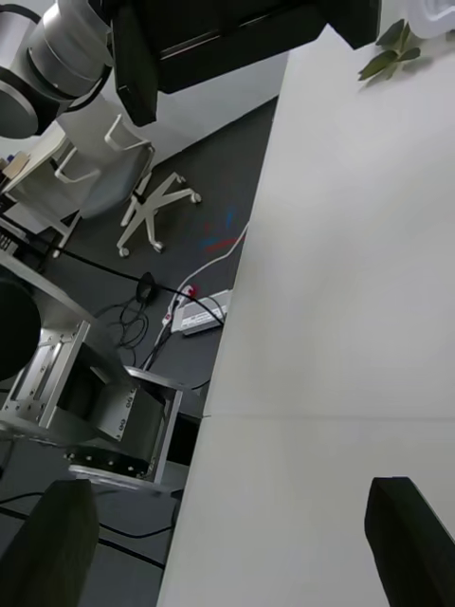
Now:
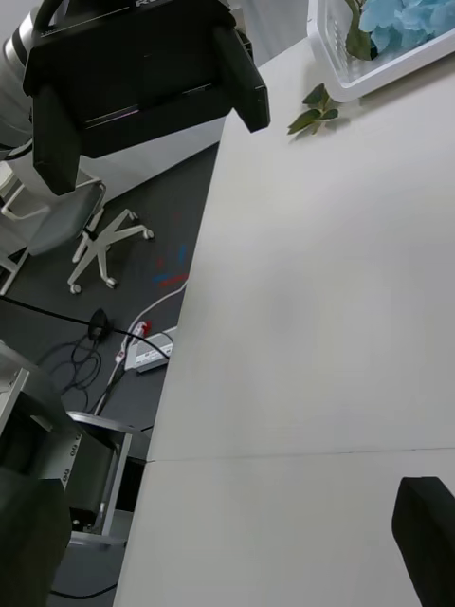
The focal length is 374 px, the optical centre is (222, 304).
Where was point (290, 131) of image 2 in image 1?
[361, 77]
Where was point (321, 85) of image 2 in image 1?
[400, 22]
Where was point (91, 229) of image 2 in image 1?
[140, 192]
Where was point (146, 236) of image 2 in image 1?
[193, 200]
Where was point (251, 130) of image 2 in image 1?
[354, 47]
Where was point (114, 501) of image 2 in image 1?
[165, 453]
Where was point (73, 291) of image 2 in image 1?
[122, 254]
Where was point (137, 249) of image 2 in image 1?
[184, 214]
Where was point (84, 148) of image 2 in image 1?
[160, 80]
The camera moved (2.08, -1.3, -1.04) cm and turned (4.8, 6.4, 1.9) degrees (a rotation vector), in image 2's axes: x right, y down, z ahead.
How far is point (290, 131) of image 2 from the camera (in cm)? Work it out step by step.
Same point in image 1: (361, 77)
Lens distortion: small
With the camera's turn undone = (361, 77) rotated by (-4.8, -6.4, -1.9) degrees = (304, 121)
Parallax in x = 304 - 290 = 14 px
Pixels from centre = 304 - 222 = 82 px
Depth = (focal length · move right - pixels from centre · move ahead) / parallax = (374 · 2.08 - 82 · (-1.04)) / 14 = (777.92 - (-85.28)) / 14 = 863.2 / 14 = 61.7 cm
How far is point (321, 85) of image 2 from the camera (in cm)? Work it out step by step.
Same point in image 1: (400, 22)
Lens distortion: too large to triangulate
Depth ≈ 64.3 cm
